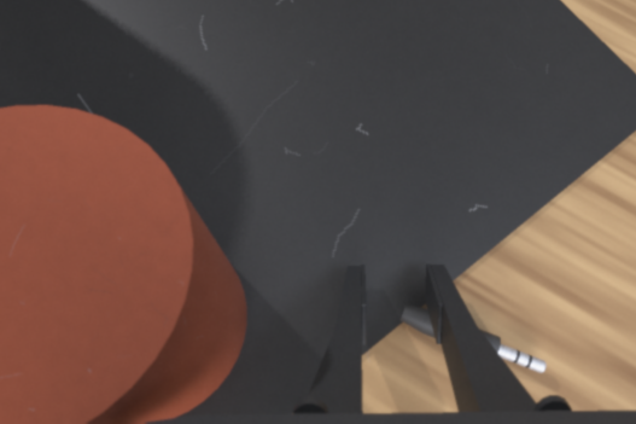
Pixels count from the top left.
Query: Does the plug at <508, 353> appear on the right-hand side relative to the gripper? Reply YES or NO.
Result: YES
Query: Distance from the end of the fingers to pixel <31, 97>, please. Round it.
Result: 12 cm
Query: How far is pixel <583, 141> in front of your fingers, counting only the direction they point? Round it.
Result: 4 cm
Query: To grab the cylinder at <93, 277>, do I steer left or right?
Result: left
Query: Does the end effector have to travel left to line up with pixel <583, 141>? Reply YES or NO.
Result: NO
